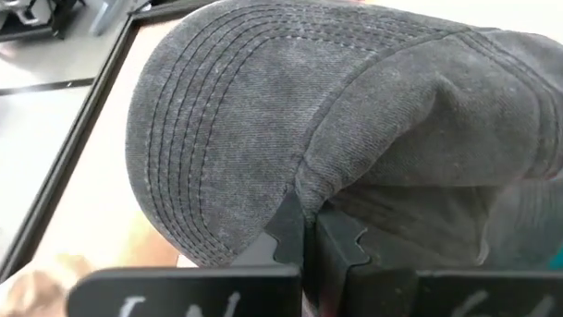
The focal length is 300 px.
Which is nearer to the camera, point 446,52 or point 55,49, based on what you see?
point 446,52

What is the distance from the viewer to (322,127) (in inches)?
4.35

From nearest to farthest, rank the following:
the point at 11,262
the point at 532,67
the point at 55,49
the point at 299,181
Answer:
1. the point at 299,181
2. the point at 532,67
3. the point at 11,262
4. the point at 55,49

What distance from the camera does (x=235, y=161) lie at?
119 millimetres

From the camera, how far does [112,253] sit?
288 millimetres

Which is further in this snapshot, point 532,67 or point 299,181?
point 532,67

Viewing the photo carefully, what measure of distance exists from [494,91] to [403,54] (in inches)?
1.57

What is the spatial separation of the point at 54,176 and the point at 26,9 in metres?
3.051

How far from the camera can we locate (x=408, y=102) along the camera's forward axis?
0.368 ft

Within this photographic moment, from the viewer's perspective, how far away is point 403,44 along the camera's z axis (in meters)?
0.123

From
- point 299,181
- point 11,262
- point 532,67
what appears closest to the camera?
point 299,181

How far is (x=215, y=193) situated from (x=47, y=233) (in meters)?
0.381

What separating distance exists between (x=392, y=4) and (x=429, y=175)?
36.8 centimetres

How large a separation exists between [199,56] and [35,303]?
320 mm

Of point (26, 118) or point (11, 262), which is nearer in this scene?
point (11, 262)

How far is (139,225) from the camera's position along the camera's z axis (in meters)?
0.303

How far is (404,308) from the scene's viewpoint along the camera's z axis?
0.133ft

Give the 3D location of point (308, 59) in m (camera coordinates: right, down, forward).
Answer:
(0.011, -0.039, 0.119)

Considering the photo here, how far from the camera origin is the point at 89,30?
2567mm

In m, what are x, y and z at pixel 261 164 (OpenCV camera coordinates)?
(-0.008, 0.003, 0.117)

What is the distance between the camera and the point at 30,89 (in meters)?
2.368

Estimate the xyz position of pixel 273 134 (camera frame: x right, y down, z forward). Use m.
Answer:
(-0.003, -0.009, 0.115)

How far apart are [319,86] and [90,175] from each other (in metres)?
0.406
